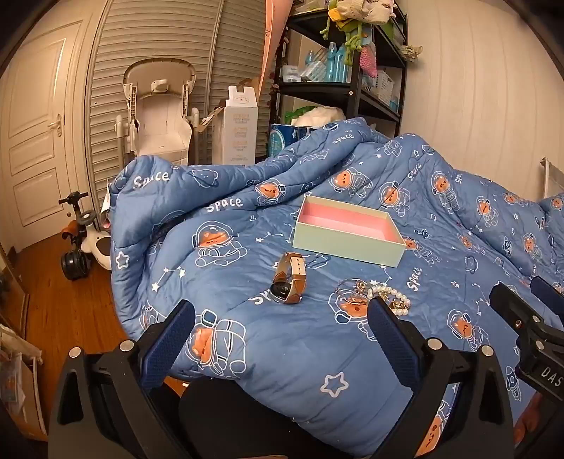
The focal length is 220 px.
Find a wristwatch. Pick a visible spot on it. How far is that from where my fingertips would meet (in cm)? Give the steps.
Where the fingertips would meet: at (281, 294), depth ~ 13.1 cm
Wristwatch: at (284, 281), depth ~ 28.2 cm
Ahead = object depth - fingertip depth = 28.2 - 13.1 = 15.1 cm
Right of the fingertips ~ 0.5 cm
Down from the fingertips ~ 2.3 cm
Distance = sqrt(ahead**2 + right**2 + down**2) = sqrt(15.1**2 + 0.5**2 + 2.3**2) = 15.3 cm
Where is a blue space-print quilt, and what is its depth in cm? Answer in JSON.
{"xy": [204, 234], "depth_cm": 33.7}
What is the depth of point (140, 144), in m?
0.982
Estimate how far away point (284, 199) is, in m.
0.510
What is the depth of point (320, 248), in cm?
36.5
